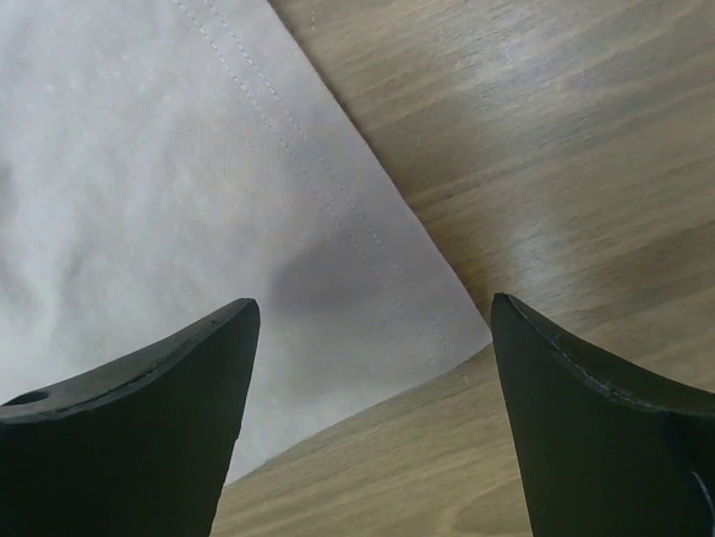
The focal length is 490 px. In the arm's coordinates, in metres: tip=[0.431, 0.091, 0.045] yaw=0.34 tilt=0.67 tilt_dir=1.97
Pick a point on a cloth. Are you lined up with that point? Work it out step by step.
Cloth: pixel (185, 172)
Going straight down, the gripper lands at: (377, 294)
Error right in the picture ≈ -0.062 m
Error up in the picture ≈ 0.042 m
Picture right, in the arm's axes = (cos(yaw), sin(yaw)) = (cos(0.34), sin(0.34)) = (0.943, 0.333)
Picture up, in the arm's axes = (-sin(yaw), cos(yaw)) = (-0.333, 0.943)
Move = error right × picture right + error up × picture up = -0.062 × (0.943, 0.333) + 0.042 × (-0.333, 0.943) = (-0.072, 0.019) m
Target = tip + move = (0.431, 0.091) + (-0.072, 0.019) = (0.359, 0.110) m
Length of the move = √((-0.072)² + 0.019²) = 0.074 m
Lined up (within 0.02 m)? 0.074 ≥ 0.02, so no
